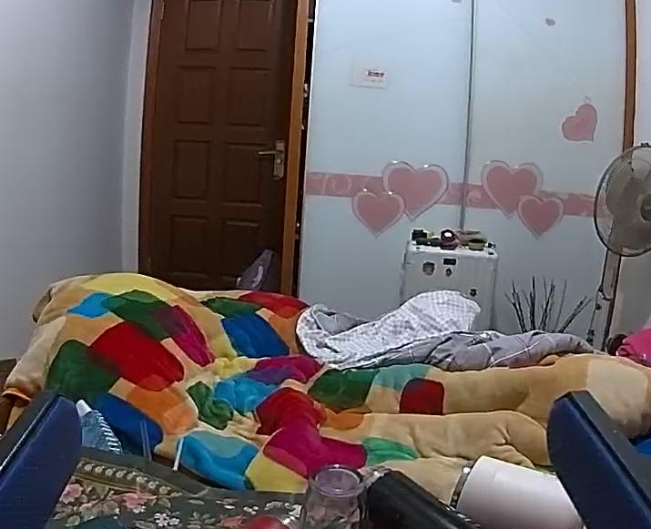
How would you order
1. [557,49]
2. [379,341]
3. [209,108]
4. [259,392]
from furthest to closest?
[209,108] > [557,49] > [379,341] > [259,392]

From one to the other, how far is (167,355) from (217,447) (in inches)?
9.61

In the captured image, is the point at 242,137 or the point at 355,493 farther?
the point at 242,137

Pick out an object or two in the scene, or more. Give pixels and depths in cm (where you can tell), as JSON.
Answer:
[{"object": "black flask", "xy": [446, 527], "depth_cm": 48.9}, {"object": "patchwork quilt", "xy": [241, 361], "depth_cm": 120.1}, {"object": "glass cup", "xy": [337, 513]}, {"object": "white tumbler", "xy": [514, 504], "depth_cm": 50.7}]

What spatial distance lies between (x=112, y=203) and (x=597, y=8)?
2.714 metres

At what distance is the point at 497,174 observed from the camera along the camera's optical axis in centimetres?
239.6

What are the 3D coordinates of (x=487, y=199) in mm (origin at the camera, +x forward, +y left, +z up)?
(2416, -723, 284)

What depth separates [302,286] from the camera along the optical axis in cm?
252.4

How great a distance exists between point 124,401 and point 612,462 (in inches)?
35.26

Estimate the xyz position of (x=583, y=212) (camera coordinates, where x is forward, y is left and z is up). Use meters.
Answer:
(2.397, -1.194, 0.230)

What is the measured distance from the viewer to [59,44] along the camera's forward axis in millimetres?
2099

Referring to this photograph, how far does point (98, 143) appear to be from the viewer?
268.3 centimetres

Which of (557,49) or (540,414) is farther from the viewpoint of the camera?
(557,49)

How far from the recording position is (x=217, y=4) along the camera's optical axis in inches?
114.06

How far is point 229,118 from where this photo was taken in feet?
9.862

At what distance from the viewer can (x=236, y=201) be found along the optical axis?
3.087 meters

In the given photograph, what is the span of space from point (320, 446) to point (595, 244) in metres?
2.024

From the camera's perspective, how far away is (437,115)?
236.9 centimetres
